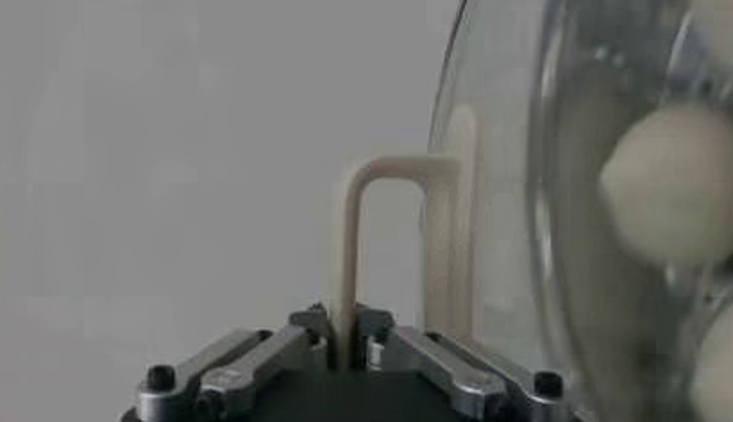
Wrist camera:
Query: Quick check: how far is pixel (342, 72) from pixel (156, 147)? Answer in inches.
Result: 7.0
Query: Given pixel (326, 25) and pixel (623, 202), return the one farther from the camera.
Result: pixel (326, 25)
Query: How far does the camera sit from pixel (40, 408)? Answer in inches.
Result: 20.0
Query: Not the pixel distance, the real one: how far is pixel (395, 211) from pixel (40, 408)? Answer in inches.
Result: 14.2
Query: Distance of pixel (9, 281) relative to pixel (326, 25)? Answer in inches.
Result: 14.3
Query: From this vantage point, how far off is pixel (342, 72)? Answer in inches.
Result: 20.3
